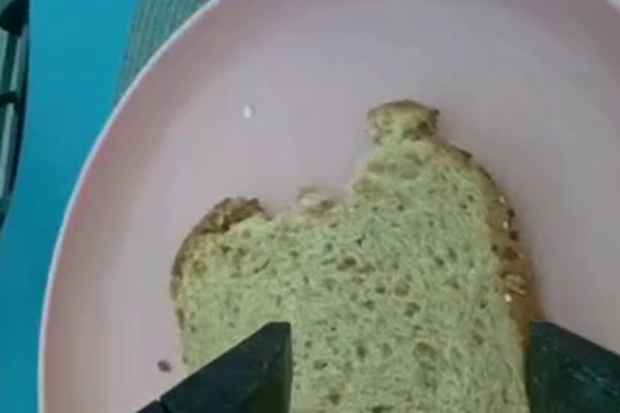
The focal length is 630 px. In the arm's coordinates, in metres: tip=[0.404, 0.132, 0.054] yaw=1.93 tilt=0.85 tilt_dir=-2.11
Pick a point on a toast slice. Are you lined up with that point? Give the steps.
Toast slice: pixel (392, 272)
Spot straight below the gripper: (479, 357)
Error right in the image: about -0.021 m
Error up in the image: about 0.021 m
Image right, in the arm's axes = (cos(yaw), sin(yaw)) = (cos(1.93), sin(1.93)) = (-0.352, 0.936)
Image up, in the arm's axes = (-sin(yaw), cos(yaw)) = (-0.936, -0.352)
Move = error right * image right + error up * image up = -0.021 * (-0.352, 0.936) + 0.021 * (-0.936, -0.352) = (-0.012, -0.027) m
Target = tip + move = (0.404, 0.132) + (-0.012, -0.027) = (0.392, 0.105) m
Length of the move = sqrt((-0.012)^2 + (-0.027)^2) = 0.030 m
Lined up (within 0.02 m)? 0.030 >= 0.02, so no
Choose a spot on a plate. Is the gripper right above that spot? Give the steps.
Plate: pixel (440, 14)
Spot straight below the gripper: (479, 357)
Error right in the image: about -0.004 m
Error up in the image: about 0.085 m
Image right, in the arm's axes = (cos(yaw), sin(yaw)) = (cos(1.93), sin(1.93)) = (-0.352, 0.936)
Image up, in the arm's axes = (-sin(yaw), cos(yaw)) = (-0.936, -0.352)
Move = error right * image right + error up * image up = -0.004 * (-0.352, 0.936) + 0.085 * (-0.936, -0.352) = (-0.078, -0.034) m
Target = tip + move = (0.404, 0.132) + (-0.078, -0.034) = (0.326, 0.098) m
Length of the move = sqrt((-0.078)^2 + (-0.034)^2) = 0.085 m
Lined up (within 0.02 m)? 0.085 >= 0.02, so no
